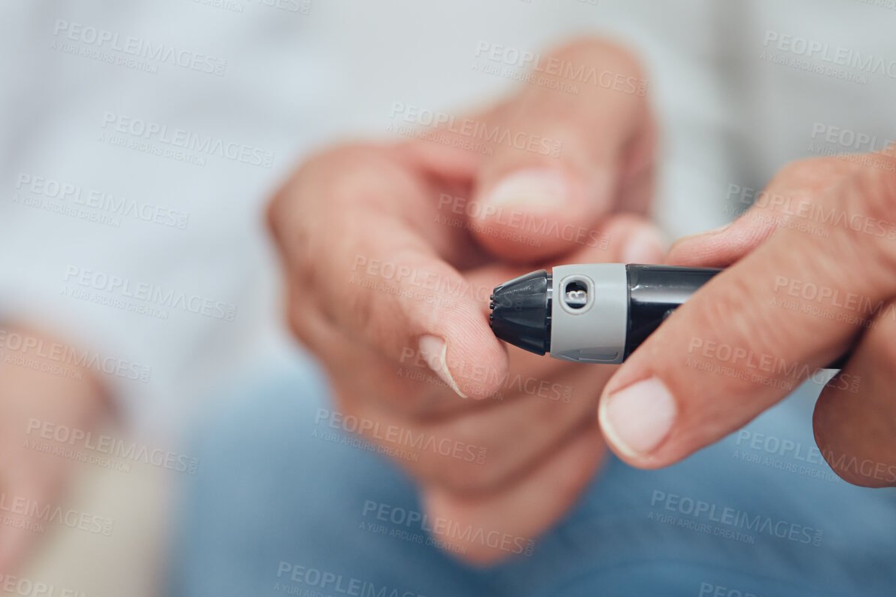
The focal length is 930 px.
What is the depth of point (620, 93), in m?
0.231
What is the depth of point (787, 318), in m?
0.146
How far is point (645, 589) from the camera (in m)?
0.225
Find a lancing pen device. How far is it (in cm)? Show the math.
Location: (591, 307)
Opposite edges: (490, 317), (843, 356)
Apparent size = √((843 - 490)² + (356 - 317)²) = 355 px
Physical size ≈ 6.2 cm
Depth = focal length · physical size / apparent size = 930 · 6.2 / 355 = 16.2 cm
